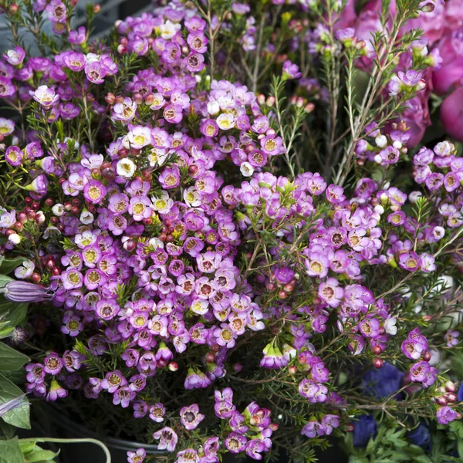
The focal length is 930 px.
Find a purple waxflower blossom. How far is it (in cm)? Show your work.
Position in the image: (45, 96)
Endpoints: (29, 91), (57, 100)
Apparent span = √((57 − 29)² + (100 − 91)²) = 29 px
True span ≈ 1.9 cm
Depth = focal length × true span ÷ apparent span = 930 × 1.9 ÷ 29 = 60.9 cm
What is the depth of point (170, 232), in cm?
58.6
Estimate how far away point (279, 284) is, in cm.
56.4
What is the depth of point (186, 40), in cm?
67.6
